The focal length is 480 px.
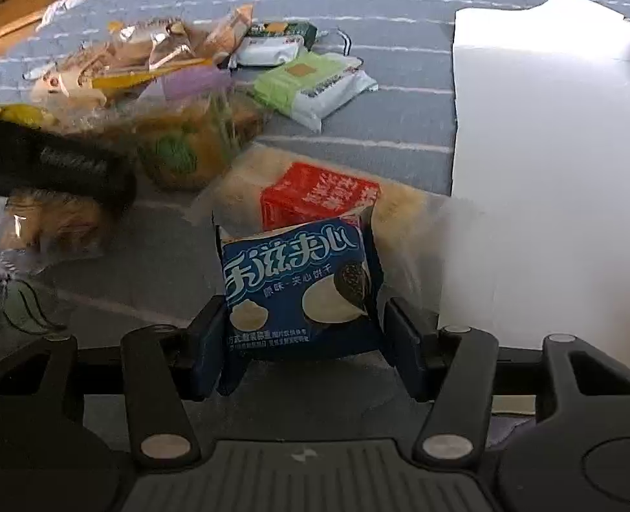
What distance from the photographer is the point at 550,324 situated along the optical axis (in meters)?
0.146

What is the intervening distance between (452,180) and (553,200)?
45mm

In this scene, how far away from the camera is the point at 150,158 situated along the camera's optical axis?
20.2 cm

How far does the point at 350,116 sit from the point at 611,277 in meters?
0.154

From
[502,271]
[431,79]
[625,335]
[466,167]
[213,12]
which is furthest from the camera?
[213,12]

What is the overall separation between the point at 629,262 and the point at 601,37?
8.17 inches

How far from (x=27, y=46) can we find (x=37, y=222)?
1.216 feet

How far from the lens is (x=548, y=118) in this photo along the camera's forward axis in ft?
0.746

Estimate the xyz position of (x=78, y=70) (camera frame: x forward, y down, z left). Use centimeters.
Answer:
(27.3, -11.7, 15.7)

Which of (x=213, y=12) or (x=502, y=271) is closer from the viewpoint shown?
(x=502, y=271)

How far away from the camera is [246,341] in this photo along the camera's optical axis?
0.373 feet

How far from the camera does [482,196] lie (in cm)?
19.0

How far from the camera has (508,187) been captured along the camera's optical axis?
0.634ft

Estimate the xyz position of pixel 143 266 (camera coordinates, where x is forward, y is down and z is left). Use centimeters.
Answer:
(18.5, 0.5, 6.8)

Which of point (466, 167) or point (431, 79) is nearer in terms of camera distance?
point (466, 167)

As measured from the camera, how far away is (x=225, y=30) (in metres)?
0.285

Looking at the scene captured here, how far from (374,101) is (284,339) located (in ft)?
0.587

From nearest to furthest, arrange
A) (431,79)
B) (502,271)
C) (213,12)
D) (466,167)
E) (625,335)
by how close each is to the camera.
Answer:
(625,335) < (502,271) < (466,167) < (431,79) < (213,12)

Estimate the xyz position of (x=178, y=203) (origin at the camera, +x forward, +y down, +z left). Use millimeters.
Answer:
(207, -22, 60)

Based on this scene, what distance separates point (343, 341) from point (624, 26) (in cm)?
30.9

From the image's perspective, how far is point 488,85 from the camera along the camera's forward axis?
255 millimetres

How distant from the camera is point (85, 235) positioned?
0.192 meters

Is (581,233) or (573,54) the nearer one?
(581,233)
